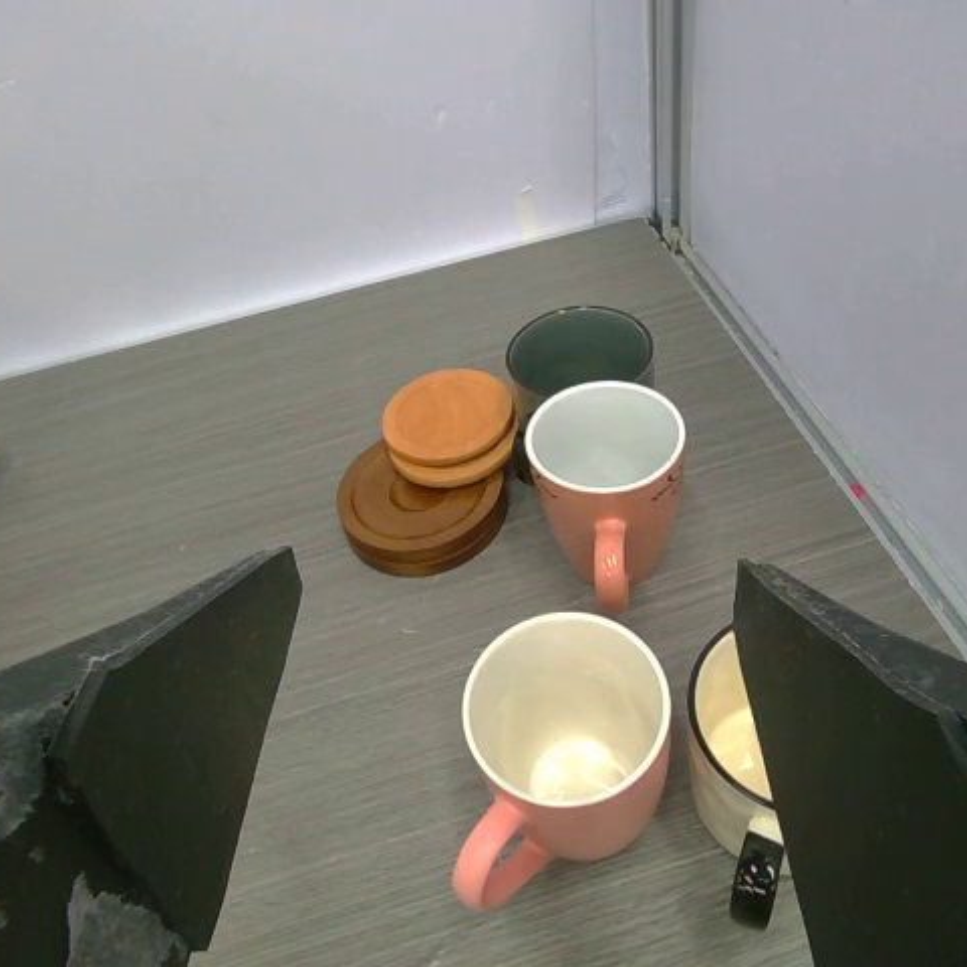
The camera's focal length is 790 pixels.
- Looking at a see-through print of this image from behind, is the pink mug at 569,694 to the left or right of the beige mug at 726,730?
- Right.
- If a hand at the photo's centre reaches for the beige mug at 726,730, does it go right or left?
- Right.
